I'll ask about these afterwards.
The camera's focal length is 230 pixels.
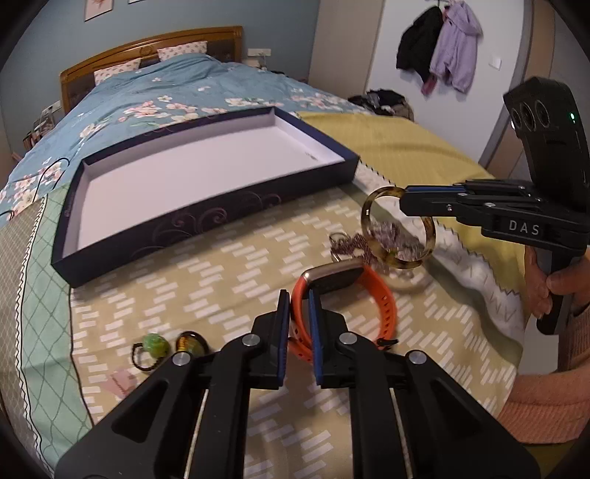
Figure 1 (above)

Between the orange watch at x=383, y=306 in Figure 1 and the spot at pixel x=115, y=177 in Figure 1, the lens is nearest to the orange watch at x=383, y=306 in Figure 1.
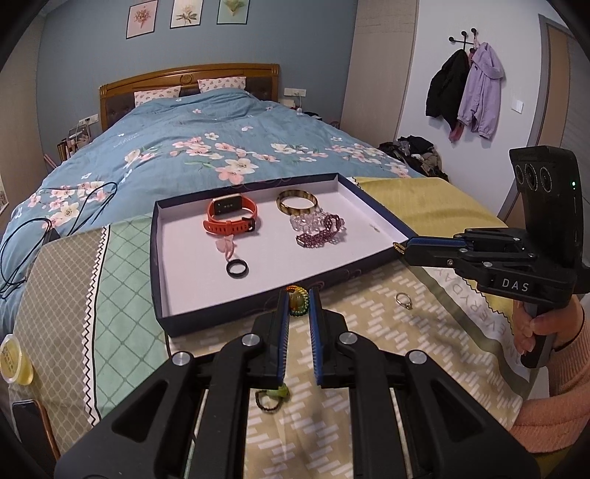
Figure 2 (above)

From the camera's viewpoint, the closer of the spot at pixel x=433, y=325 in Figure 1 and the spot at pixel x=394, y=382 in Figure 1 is the spot at pixel x=394, y=382 in Figure 1.
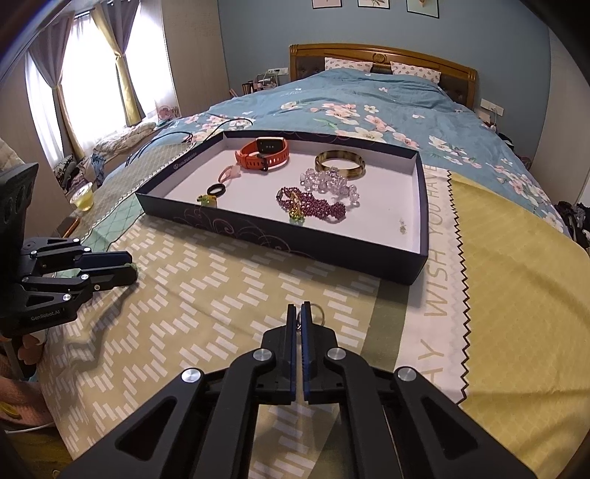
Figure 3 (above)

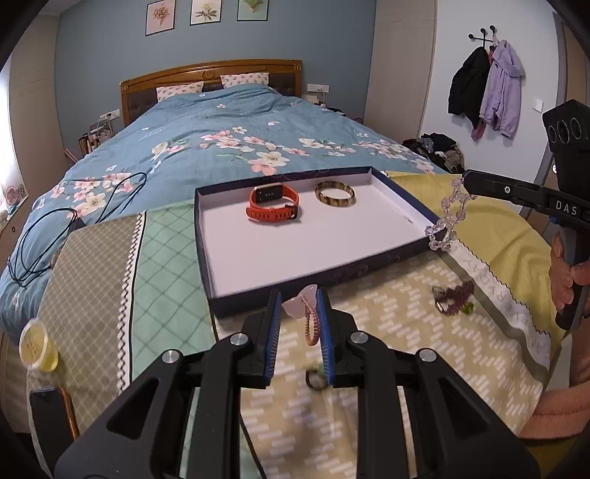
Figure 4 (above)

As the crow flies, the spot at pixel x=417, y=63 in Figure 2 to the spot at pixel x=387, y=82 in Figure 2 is 41.7 cm.
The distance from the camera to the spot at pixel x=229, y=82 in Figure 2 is 158.0 cm.
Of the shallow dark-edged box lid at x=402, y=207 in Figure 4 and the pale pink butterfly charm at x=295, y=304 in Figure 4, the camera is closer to the pale pink butterfly charm.
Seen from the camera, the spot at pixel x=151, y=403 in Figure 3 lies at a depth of 4.7 cm.
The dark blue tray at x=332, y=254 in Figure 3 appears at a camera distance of 15.6 cm.
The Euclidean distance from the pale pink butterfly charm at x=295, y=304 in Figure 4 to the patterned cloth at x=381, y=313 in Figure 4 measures 10.7 cm.
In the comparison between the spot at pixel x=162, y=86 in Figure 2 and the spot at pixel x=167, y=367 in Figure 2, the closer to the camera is the spot at pixel x=167, y=367 in Figure 2.
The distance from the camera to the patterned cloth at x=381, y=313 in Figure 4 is 19.3 cm.
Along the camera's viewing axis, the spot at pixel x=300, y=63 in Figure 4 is 178.2 cm out.
